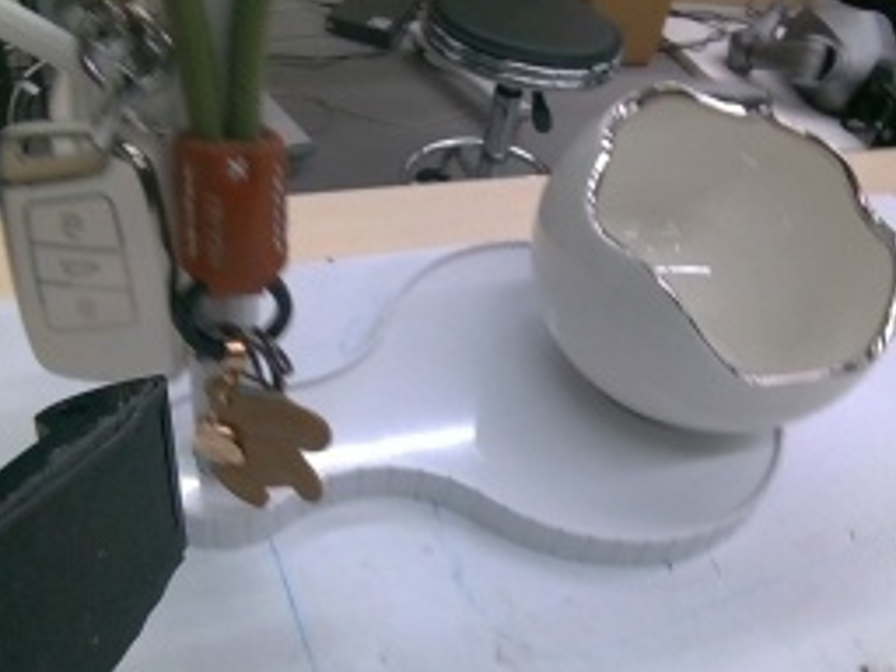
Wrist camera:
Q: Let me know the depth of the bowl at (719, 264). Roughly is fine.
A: 32 centimeters.
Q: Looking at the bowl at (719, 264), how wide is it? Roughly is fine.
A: 12 centimeters.
